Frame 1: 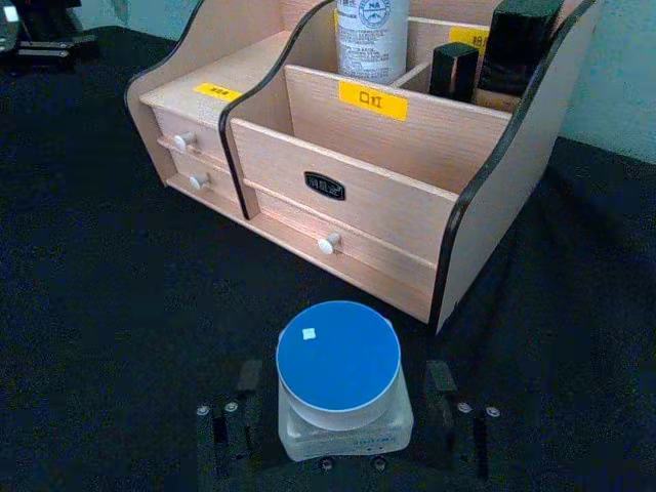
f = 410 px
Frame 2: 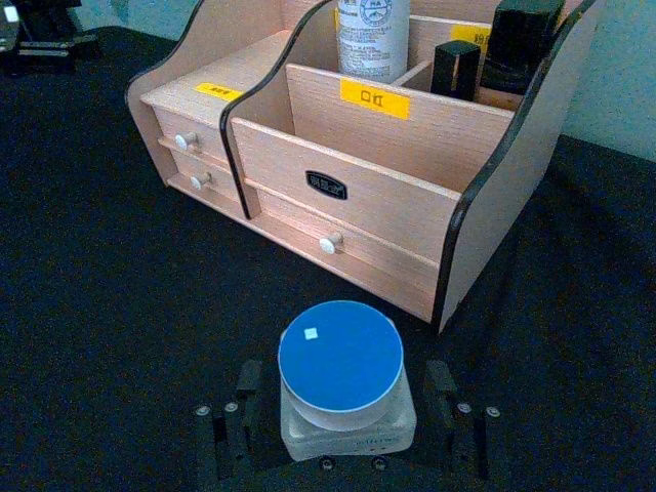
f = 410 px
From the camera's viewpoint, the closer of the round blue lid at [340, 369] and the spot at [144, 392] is the round blue lid at [340, 369].
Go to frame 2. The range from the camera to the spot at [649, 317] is 231 millimetres.
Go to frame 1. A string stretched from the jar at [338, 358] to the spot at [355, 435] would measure 33 millimetres.
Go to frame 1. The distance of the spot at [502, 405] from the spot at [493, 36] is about 190 millimetres.
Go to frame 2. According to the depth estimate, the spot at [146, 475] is 201 millimetres from the camera.
